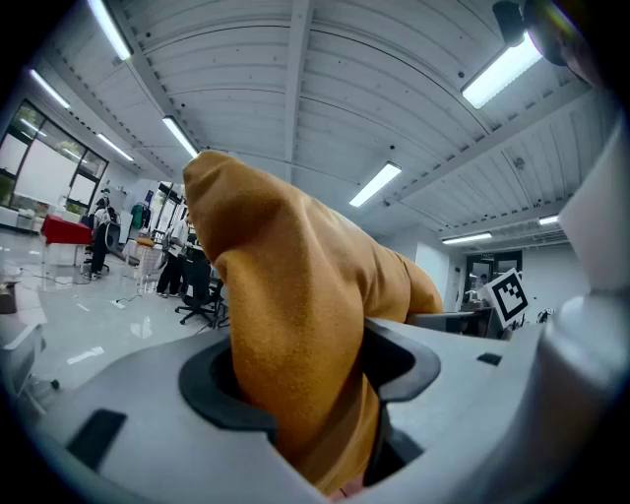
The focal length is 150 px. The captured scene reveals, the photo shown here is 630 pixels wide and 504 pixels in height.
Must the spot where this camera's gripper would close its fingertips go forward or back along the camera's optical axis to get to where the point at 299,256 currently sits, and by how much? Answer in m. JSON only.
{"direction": "back", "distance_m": 0.037}

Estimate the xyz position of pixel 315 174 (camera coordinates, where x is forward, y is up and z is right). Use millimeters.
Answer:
(2616, 1419, 44)

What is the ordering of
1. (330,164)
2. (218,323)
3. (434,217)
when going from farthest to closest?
(434,217) > (330,164) > (218,323)

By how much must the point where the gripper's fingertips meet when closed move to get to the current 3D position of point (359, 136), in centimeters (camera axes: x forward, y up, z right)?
(143.9, 148.0, 57.6)

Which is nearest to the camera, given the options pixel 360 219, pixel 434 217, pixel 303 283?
pixel 303 283

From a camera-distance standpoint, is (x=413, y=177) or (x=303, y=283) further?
(x=413, y=177)

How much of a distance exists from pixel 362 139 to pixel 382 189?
3.883 ft

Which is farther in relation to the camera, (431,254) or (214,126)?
(431,254)

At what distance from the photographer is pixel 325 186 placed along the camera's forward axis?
294.9cm

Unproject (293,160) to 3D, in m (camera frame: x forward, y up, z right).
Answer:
(2.242, 1.483, -0.320)

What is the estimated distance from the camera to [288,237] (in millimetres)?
74

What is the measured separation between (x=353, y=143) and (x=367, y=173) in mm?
666

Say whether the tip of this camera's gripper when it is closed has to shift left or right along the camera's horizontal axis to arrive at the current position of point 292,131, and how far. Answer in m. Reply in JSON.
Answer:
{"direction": "left", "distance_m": 0.251}

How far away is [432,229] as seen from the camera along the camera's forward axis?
3389mm

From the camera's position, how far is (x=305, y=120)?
4.862 ft

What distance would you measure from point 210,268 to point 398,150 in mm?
2814

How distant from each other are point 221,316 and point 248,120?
2966mm

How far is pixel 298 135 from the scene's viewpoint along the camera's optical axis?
1742 millimetres

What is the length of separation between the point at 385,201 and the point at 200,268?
9.474ft

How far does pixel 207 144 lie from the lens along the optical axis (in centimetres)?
204.6

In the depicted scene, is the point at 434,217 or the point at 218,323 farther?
the point at 434,217

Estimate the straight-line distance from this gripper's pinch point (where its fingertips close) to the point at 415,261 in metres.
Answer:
4.000

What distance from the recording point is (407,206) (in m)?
2.780

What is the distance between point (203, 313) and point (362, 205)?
12.365ft

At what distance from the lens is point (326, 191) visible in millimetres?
3143

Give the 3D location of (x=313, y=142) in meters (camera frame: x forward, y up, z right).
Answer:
(1.835, 1.530, 0.006)

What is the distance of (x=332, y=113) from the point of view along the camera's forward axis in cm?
132.1
